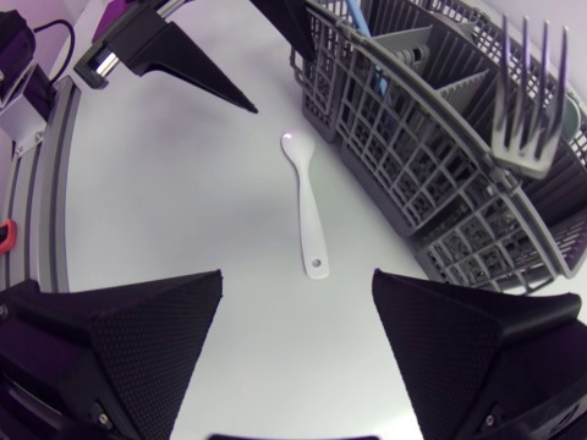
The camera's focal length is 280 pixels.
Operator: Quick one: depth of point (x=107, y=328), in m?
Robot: 0.044 metres
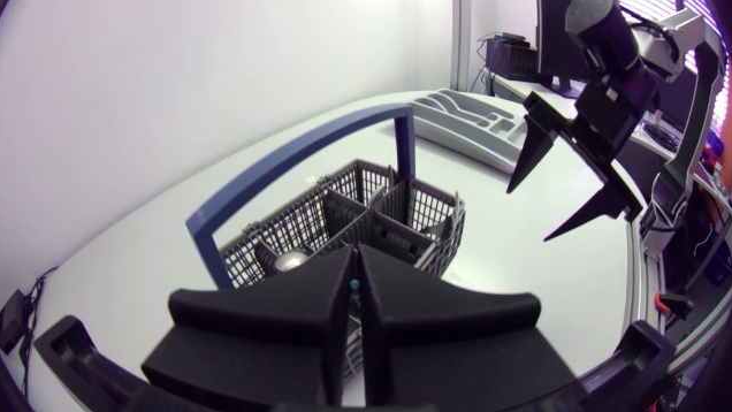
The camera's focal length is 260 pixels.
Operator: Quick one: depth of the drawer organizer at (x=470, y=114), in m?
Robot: 0.675 metres
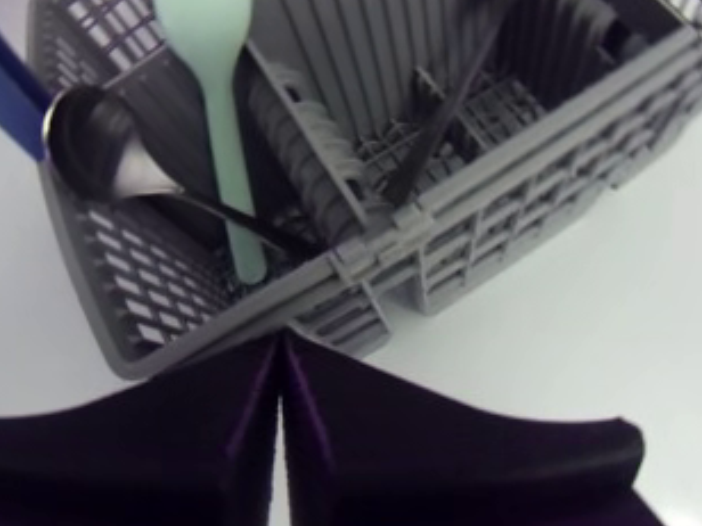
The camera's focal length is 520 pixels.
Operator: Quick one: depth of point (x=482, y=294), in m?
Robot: 0.206 metres
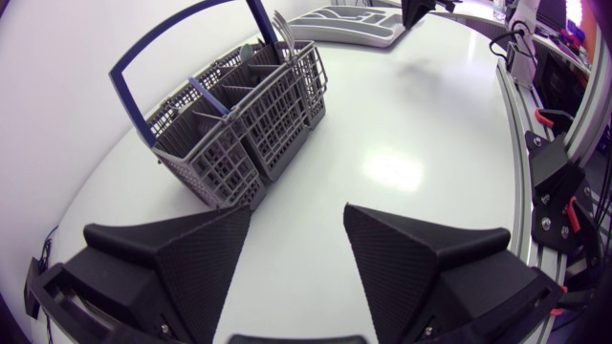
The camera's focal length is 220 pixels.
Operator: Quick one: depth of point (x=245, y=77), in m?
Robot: 0.267 metres
